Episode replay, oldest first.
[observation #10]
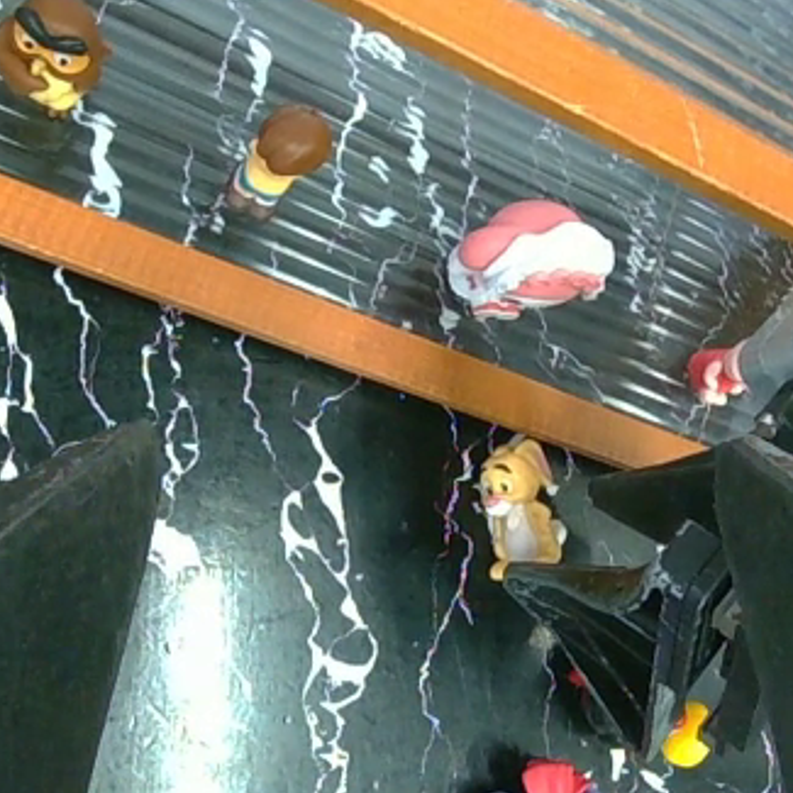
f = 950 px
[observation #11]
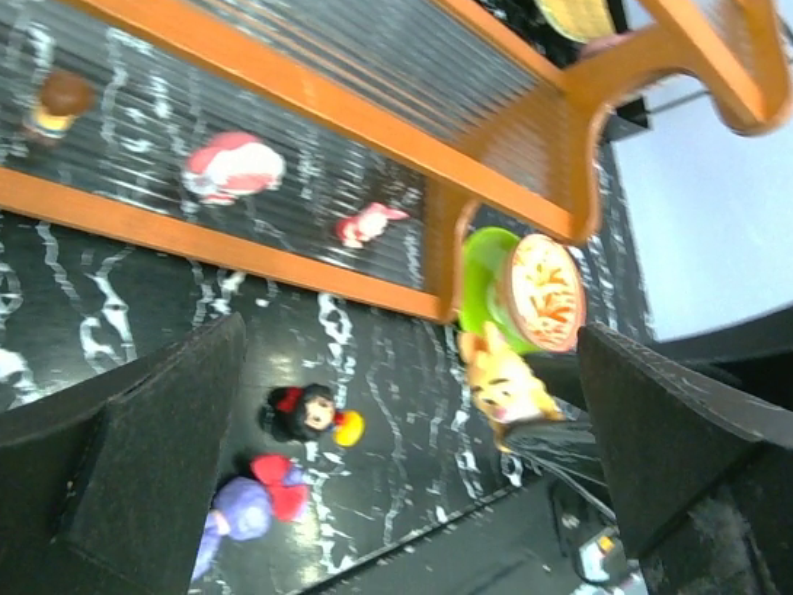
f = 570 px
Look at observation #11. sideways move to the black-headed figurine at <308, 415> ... 7 centimeters left
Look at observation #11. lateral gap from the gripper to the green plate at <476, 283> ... 6 centimeters right
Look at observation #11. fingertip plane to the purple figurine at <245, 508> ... 2 centimeters
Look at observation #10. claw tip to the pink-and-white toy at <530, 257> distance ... 18 centimeters
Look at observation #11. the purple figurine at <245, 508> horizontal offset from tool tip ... 10 centimeters left
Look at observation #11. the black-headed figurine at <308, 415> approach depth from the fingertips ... 8 centimeters
